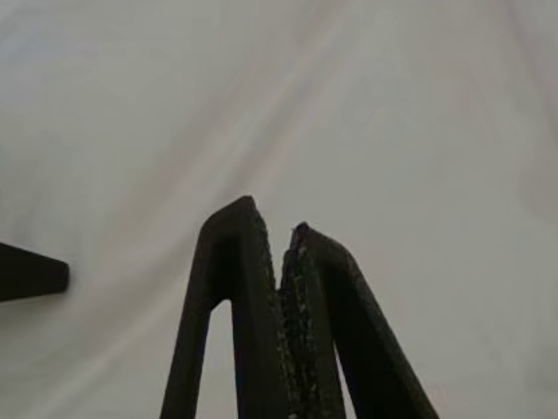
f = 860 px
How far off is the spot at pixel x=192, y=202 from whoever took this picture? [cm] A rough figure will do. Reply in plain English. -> From the lens, the spot at pixel x=192, y=202 is about 38 cm away.
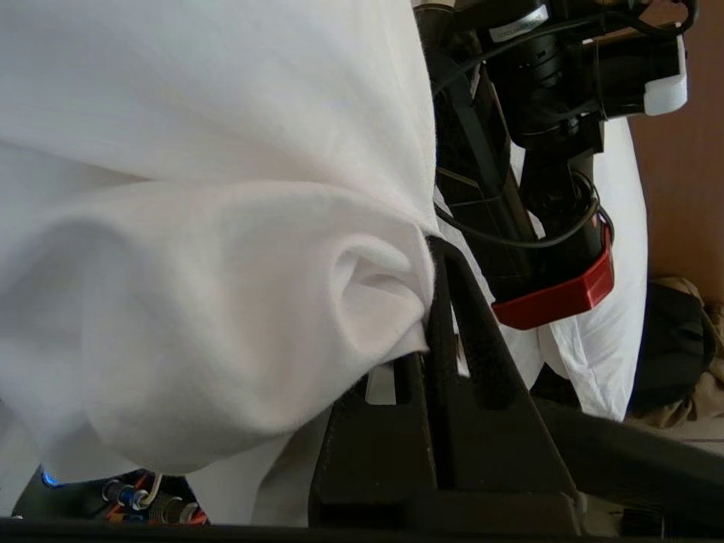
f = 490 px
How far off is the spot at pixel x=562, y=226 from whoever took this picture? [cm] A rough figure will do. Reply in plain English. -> From the lens, the spot at pixel x=562, y=226 is about 39 cm away.
